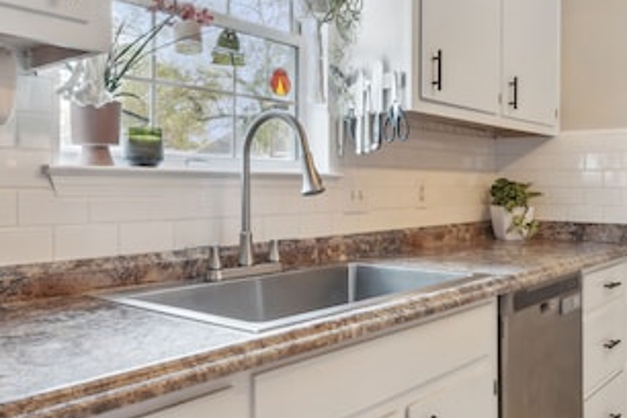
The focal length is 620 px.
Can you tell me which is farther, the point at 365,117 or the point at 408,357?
the point at 365,117

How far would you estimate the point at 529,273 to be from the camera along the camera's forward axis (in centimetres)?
177

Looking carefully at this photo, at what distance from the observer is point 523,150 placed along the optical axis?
297 centimetres

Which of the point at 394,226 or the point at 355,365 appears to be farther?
the point at 394,226

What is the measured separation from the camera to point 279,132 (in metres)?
2.11

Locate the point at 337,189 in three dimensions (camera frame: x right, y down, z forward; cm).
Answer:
(9, -7, 216)

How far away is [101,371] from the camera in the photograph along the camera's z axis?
843 mm

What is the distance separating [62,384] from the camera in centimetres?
79

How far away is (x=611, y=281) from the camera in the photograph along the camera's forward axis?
8.09 ft

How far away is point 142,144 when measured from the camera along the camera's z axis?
1.59m

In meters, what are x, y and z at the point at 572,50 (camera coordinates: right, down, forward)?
(1.20, -0.74, 2.81)

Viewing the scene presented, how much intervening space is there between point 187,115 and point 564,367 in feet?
4.64

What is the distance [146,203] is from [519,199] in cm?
177

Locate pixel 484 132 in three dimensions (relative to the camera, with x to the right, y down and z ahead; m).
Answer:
(0.82, -0.37, 2.94)

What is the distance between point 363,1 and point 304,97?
39cm

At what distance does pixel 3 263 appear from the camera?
133 cm

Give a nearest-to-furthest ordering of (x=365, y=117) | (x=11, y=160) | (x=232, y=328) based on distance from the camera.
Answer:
1. (x=232, y=328)
2. (x=11, y=160)
3. (x=365, y=117)

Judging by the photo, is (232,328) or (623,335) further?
(623,335)

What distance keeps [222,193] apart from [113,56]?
470mm

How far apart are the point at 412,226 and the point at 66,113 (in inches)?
55.8

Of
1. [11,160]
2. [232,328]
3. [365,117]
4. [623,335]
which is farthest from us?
[623,335]

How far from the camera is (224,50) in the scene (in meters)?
1.95

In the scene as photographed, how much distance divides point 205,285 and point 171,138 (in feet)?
1.56
